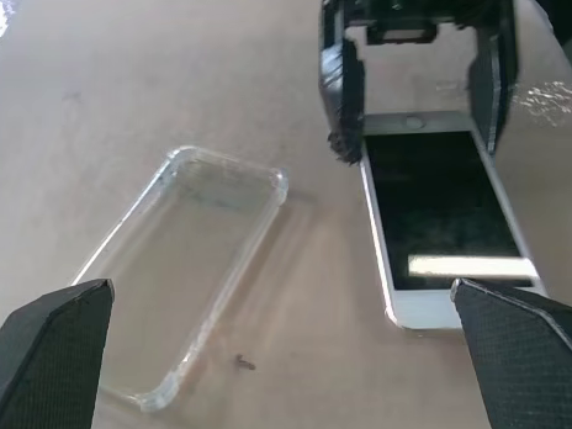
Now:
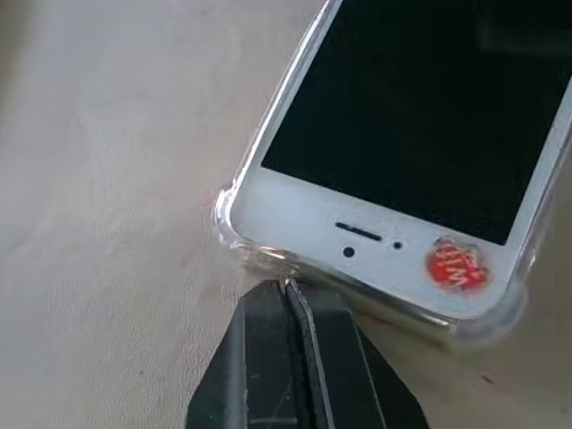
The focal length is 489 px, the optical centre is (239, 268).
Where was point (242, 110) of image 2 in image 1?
[70, 270]
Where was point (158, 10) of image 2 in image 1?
[31, 204]
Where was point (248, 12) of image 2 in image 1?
[83, 212]
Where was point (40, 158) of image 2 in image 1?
out of view
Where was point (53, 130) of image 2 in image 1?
out of view
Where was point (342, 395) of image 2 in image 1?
on the gripper
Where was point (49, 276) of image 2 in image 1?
out of view
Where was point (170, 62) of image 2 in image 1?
[33, 237]
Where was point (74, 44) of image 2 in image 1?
out of view
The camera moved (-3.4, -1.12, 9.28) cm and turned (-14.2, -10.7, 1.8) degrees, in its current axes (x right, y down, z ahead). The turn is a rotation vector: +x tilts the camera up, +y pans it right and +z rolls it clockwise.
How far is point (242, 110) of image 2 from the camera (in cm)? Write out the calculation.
Match in image 1: (70, 270)
Lens distortion: small
With the camera's turn undone = (70, 270) rotated by (14.2, 10.7, -1.8) degrees = (162, 153)
Parallax in x = 162 - 242 = -80 px
Pixels from centre = 162 - 239 = -77 px
Depth = (focal length * move right - pixels from centre * move ahead) / parallax = (489 * (-3.4) - (-77) * 9.28) / (-80) = (-1662.6 - (-714.56)) / (-80) = -948.04 / (-80) = 11.9 cm
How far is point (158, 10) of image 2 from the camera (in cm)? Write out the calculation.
Match in image 1: (31, 204)
Lens distortion: small
With the camera's turn undone = (31, 204) rotated by (14.2, 10.7, -1.8) degrees = (119, 87)
Parallax in y = 87 - 10 = 77 px
Pixels from centre = 87 - 268 = -181 px
Depth = (focal length * move down - pixels from centre * move ahead) / parallax = (489 * (-1.12) - (-181) * 9.28) / 77 = (-547.68 - (-1679.68)) / 77 = 1132 / 77 = 14.7 cm
